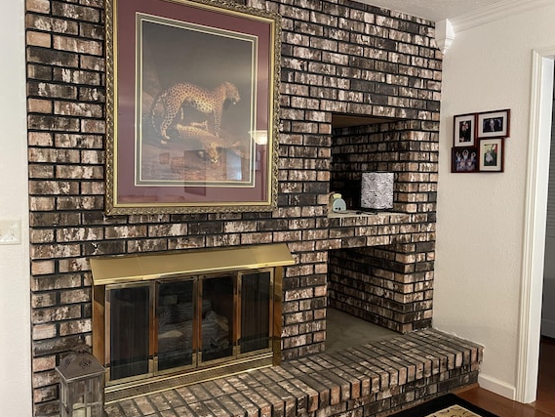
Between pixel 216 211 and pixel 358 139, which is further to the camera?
pixel 358 139

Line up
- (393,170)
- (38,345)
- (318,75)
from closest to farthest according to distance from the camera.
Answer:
1. (38,345)
2. (318,75)
3. (393,170)

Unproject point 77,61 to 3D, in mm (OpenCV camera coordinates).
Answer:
(-911, -671, 2116)

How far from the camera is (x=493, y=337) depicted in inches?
122

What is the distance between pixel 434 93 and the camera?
3.37 m

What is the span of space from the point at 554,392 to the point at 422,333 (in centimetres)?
86

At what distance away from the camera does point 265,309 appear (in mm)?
2726

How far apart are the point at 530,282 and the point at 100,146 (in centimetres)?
258

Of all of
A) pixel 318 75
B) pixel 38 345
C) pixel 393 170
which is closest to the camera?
pixel 38 345

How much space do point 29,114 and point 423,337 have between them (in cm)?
280

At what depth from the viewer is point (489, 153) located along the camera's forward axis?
3.08 meters

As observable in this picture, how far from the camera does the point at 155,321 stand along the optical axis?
2373 mm

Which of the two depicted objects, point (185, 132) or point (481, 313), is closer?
point (185, 132)

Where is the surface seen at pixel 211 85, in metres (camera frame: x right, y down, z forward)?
(-0.35, -0.64, 2.43)

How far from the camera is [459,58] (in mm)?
3270

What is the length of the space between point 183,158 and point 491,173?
2.00 m

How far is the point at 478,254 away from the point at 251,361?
1.69 metres

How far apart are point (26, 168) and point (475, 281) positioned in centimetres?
280

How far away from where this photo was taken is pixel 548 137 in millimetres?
2858

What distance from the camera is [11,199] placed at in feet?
6.90

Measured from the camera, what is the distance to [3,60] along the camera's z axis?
2.06 metres

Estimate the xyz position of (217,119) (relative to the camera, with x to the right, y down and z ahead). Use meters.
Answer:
(-0.32, -0.47, 2.47)

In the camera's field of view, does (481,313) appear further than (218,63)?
Yes
